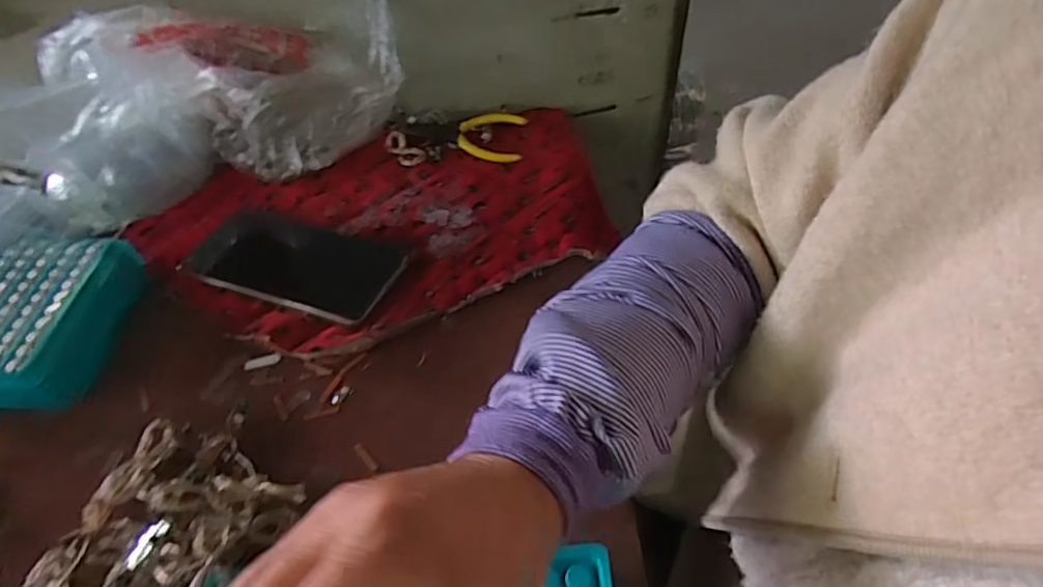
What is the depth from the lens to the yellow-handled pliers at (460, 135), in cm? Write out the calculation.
Edges: (395, 125), (527, 125)
Real size across the view ≈ 12.6 cm
Size in the image = 527 - 395 = 132 px
Focal length ≈ 600 px
Depth = focal length · real size / size in the image = 600 · 12.6 / 132 = 57.3 cm
